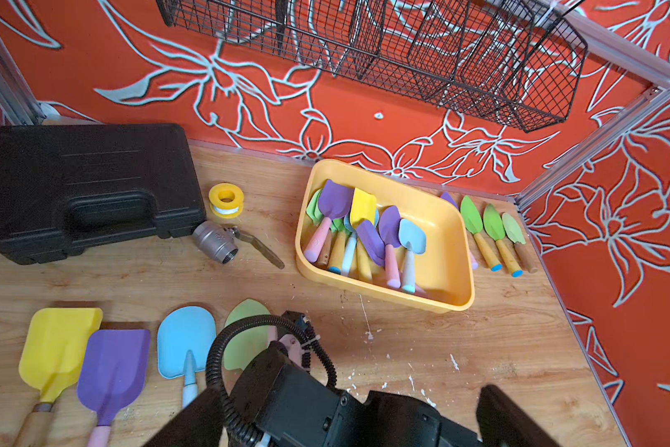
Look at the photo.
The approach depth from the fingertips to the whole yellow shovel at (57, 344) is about 0.19 m.
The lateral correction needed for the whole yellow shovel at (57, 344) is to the left.
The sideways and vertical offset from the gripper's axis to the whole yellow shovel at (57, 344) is 0.36 m to the left and 0.17 m down.
